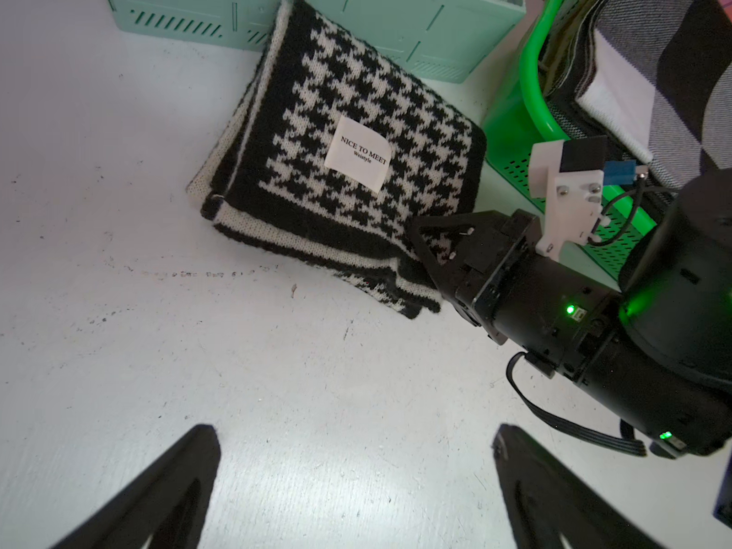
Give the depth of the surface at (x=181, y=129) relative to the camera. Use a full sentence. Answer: In camera coordinates, the surface at (x=181, y=129) has a depth of 0.232m.
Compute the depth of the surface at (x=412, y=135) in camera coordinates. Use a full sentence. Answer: The surface at (x=412, y=135) sits 0.255m from the camera.
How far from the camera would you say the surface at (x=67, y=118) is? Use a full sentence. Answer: In this image, the depth of the surface at (x=67, y=118) is roughly 0.204m.
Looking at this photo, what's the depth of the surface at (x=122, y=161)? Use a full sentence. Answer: The surface at (x=122, y=161) sits 0.214m from the camera.
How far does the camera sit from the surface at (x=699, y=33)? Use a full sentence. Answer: The surface at (x=699, y=33) lies at roughly 0.315m from the camera.
